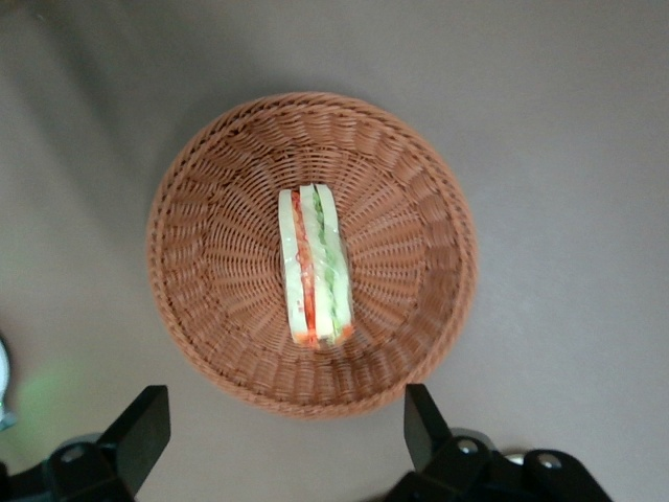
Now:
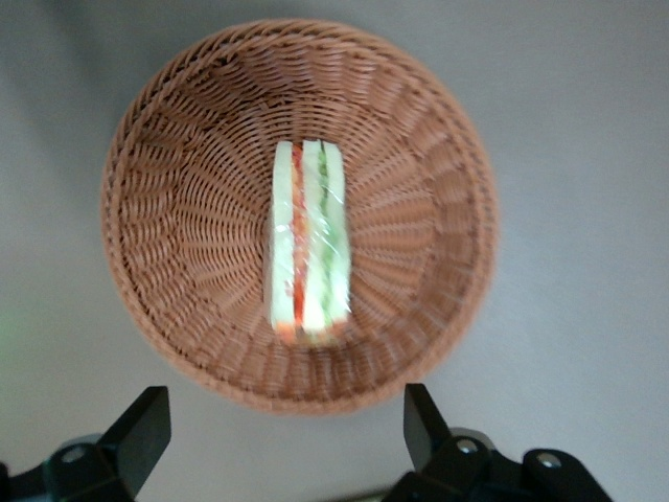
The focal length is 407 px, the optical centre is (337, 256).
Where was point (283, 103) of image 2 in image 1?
[286, 156]
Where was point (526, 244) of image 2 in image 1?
[506, 248]
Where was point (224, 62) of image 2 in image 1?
[236, 132]
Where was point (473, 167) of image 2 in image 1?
[446, 191]
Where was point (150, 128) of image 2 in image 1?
[181, 190]
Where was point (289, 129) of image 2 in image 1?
[293, 176]
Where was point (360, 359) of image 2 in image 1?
[375, 364]
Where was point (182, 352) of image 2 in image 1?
[223, 374]
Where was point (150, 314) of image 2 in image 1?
[193, 344]
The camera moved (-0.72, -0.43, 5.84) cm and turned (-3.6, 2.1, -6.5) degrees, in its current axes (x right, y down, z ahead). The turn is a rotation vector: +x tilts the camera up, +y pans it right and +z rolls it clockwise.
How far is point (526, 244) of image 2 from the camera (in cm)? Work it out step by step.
Match in image 1: (506, 248)
Lens distortion: small
With the camera's turn undone = (506, 248) rotated by (3.6, -2.1, 6.5) degrees = (490, 241)
Disparity in x = 490 - 526 = -36 px
Pixels from centre = 490 - 337 = 153 px
Depth = (focal length * move right - pixels from centre * move ahead) / disparity = (407 * (-0.72) - 153 * 5.84) / (-36) = (-293.04 - 893.52) / (-36) = -1186.56 / (-36) = 33.0 cm
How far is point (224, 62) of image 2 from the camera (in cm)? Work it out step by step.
Match in image 1: (236, 132)
Lens distortion: small
With the camera's turn undone = (236, 132) rotated by (3.6, -2.1, 6.5) degrees = (234, 90)
Disparity in y = 90 - 62 = 28 px
Pixels from centre = 90 - 256 = -166 px
Depth = (focal length * move down - pixels from centre * move ahead) / disparity = (407 * (-0.43) - (-166) * 5.84) / 28 = (-175.01 - (-969.44)) / 28 = 794.43 / 28 = 28.4 cm
